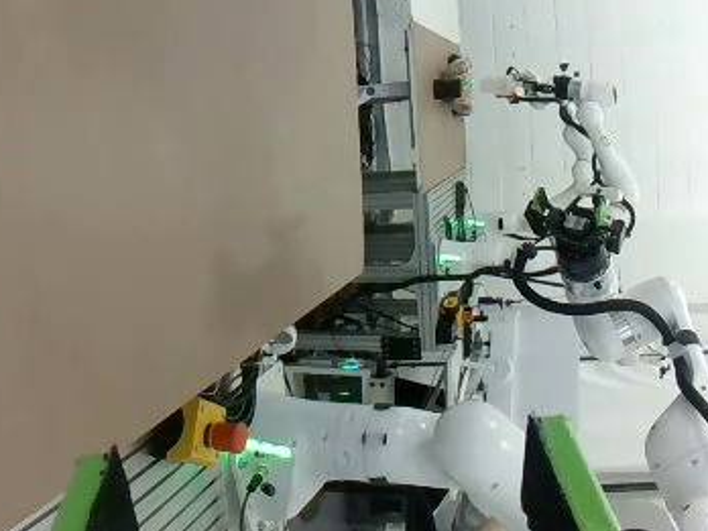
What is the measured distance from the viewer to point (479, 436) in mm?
907

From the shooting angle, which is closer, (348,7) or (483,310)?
(348,7)

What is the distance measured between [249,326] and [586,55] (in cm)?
373.0

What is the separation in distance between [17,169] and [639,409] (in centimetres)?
383.6

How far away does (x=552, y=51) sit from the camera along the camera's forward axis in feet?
13.245

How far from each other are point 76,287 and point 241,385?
56.5 centimetres

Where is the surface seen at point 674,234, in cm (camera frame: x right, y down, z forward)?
(184.6, -15.5, 398.2)

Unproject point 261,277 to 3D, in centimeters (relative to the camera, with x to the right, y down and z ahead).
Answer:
(-10.0, 1.4, 79.7)

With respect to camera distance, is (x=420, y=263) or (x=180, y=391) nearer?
(x=180, y=391)

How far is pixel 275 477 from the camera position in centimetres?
101.8

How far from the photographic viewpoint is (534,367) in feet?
9.420

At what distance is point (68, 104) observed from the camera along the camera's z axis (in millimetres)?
470

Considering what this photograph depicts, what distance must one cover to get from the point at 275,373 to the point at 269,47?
54.1 cm

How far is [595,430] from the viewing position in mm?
3801

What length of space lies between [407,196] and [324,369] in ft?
2.541

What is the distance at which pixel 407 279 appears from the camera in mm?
2659

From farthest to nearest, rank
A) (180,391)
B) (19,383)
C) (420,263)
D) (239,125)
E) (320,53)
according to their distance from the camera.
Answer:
(420,263) → (320,53) → (239,125) → (180,391) → (19,383)

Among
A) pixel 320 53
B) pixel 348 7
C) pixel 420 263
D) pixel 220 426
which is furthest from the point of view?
pixel 420 263

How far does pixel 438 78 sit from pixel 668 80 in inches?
75.31

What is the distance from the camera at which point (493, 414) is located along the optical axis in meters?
0.935

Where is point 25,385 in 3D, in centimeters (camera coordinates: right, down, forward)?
(-20.8, 7.9, 43.5)

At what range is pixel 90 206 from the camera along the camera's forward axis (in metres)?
0.499

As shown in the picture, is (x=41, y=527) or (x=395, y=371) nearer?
(x=41, y=527)
